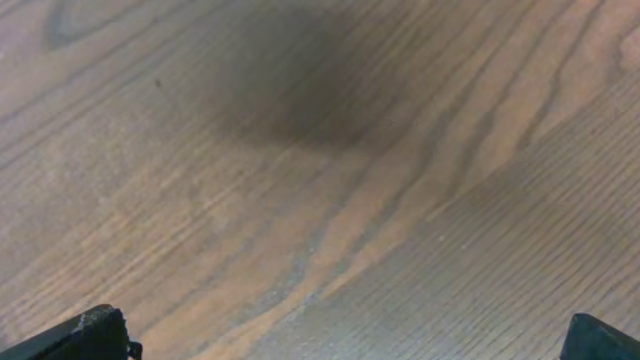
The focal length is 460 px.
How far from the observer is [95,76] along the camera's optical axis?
1.040 ft

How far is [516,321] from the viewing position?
0.242 metres

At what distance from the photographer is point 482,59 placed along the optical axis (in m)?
0.273

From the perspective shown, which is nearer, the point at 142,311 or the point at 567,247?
the point at 567,247

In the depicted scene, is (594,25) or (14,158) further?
(14,158)

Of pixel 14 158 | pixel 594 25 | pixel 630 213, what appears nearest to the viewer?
pixel 630 213

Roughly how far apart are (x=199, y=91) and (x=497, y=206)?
0.656ft

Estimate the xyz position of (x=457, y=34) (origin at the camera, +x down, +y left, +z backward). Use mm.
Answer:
(-90, -85, -279)

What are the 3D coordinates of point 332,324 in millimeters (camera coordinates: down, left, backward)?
(82, -7, -259)

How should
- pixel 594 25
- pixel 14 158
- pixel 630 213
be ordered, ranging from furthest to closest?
pixel 14 158 → pixel 594 25 → pixel 630 213

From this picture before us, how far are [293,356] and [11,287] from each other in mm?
190

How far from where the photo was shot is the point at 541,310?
0.241 metres

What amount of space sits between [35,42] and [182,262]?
0.645 feet

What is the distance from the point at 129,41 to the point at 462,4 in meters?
0.224

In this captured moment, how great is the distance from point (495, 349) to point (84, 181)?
27.2 cm

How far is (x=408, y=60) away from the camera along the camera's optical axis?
11.05 inches

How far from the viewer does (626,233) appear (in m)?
0.241

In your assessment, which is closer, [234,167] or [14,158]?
[234,167]

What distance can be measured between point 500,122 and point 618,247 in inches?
3.69

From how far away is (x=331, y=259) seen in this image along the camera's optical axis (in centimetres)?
26.6

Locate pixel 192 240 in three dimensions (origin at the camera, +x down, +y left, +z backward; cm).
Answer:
(3.7, 7.8, -28.3)

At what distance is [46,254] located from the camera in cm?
29.8

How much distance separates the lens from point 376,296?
258mm
